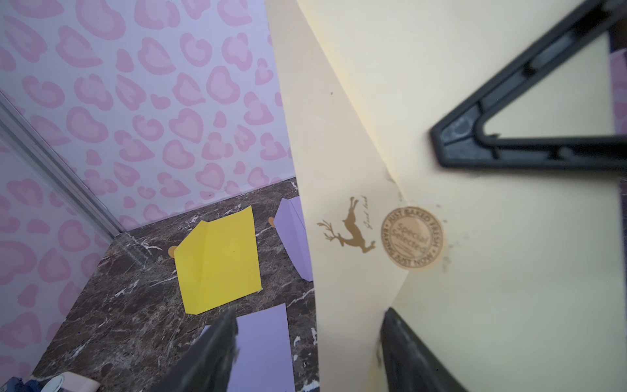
lateral correction for the gold seal at (425,236) - Right.
the purple envelope at (288,218) lateral side vs the fingertips - Left.
the purple envelope at (288,218) ahead of fingertips along the gripper's pointing direction - 33.2 cm.
required vertical end effector shift to the gold seal at (425,236), wrist frame - 3.9 cm up.
